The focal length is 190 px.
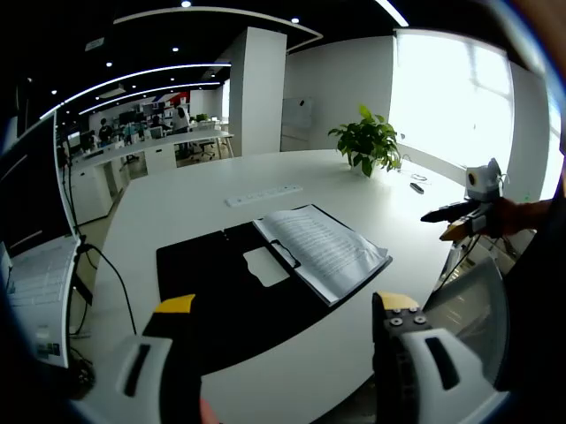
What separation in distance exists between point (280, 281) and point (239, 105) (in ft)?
9.538

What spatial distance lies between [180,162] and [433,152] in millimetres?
4699

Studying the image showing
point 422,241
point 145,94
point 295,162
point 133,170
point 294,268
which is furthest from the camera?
point 145,94

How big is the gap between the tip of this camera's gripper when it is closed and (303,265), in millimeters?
259

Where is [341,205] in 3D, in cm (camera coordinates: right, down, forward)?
(19.7, -2.4, 63.1)

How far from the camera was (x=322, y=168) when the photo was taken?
3.320ft

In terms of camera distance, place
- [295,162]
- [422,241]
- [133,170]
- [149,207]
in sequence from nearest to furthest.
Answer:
[422,241]
[149,207]
[295,162]
[133,170]

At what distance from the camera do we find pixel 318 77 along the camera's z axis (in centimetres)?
271.2

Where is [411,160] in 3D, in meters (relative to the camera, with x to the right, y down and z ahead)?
(1.621, -0.668, 1.928)

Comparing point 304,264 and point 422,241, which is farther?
point 422,241

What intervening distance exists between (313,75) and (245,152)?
1.982m

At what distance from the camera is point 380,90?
77.62 inches

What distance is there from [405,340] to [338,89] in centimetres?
333.6

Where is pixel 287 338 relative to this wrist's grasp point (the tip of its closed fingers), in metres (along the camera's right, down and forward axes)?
(0.000, 0.135, 0.122)

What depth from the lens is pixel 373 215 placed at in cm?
57.4

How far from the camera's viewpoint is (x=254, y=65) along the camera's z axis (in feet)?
7.132

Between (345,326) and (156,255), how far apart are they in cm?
43.1

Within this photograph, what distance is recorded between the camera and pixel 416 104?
166.4cm

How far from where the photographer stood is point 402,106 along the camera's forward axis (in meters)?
1.827

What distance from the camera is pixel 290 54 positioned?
9.869ft

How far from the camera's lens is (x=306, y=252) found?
0.393 metres

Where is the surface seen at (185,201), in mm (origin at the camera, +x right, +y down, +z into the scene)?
(-354, -37, 593)

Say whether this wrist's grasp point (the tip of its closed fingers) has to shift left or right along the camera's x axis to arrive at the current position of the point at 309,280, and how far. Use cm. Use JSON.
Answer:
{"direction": "right", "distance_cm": 4.1}

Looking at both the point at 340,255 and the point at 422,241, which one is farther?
the point at 422,241

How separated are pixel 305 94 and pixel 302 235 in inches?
139.85

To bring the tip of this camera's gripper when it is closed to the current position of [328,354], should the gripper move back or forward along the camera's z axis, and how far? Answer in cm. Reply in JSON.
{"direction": "forward", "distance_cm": 9.8}

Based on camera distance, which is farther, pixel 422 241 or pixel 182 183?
pixel 182 183
